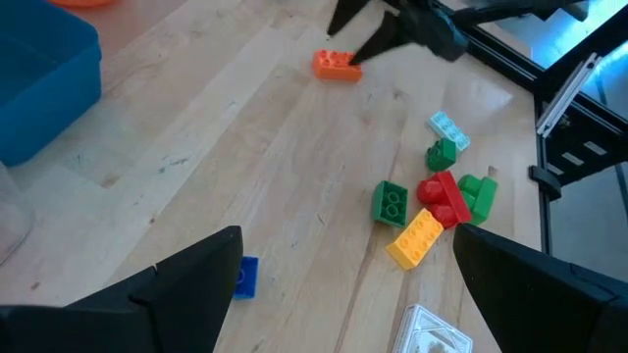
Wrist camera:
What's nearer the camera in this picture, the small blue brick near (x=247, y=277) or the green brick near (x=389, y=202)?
The small blue brick.
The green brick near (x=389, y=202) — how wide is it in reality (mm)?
About 36 mm.
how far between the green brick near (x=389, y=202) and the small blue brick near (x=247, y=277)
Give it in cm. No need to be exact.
About 17 cm.
